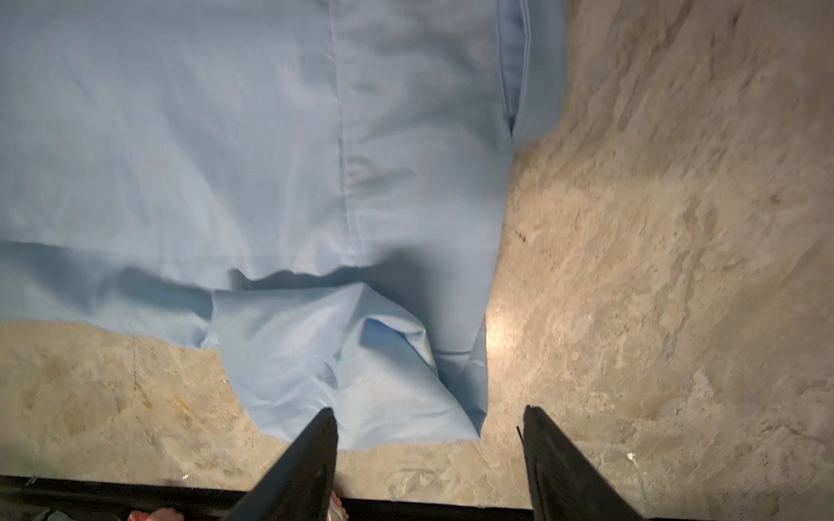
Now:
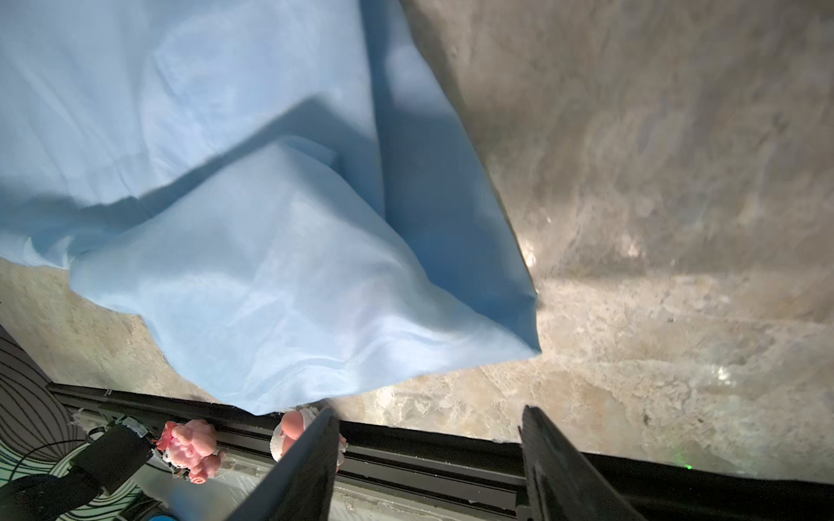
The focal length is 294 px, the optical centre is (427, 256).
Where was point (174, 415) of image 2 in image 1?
[127, 505]
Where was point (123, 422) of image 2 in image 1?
[48, 518]
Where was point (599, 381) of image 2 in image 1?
hidden
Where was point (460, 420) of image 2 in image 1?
[454, 490]
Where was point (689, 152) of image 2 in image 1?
[593, 332]
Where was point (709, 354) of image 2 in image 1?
[608, 437]
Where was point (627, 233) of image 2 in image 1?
[566, 367]
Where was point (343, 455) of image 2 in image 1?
out of view
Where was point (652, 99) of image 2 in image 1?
[577, 307]
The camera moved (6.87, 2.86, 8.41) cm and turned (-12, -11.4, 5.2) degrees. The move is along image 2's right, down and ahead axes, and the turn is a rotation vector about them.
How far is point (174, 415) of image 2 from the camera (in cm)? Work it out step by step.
In image 1: (127, 505)
Lens distortion: small, but non-square pixels can throw off triangulation
Estimated depth: about 35.9 cm
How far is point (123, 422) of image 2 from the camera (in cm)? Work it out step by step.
In image 1: (48, 518)
Lens distortion: small, but non-square pixels can throw off triangulation
Estimated depth: about 38.7 cm
